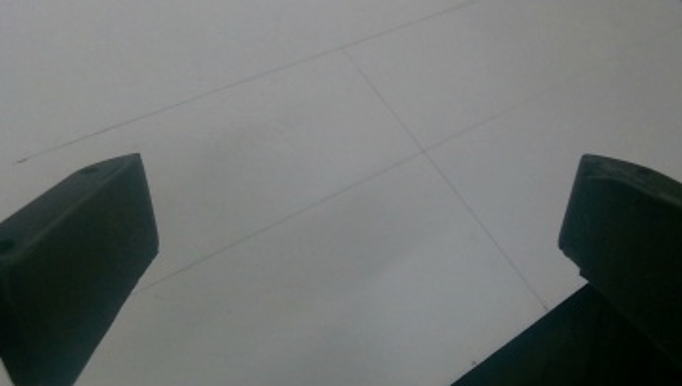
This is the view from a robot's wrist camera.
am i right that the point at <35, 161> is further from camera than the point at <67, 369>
yes
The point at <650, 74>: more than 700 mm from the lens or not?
no
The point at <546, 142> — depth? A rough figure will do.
260 mm
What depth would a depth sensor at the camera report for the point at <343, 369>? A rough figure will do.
179 mm
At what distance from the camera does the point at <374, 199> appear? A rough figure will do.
223 mm
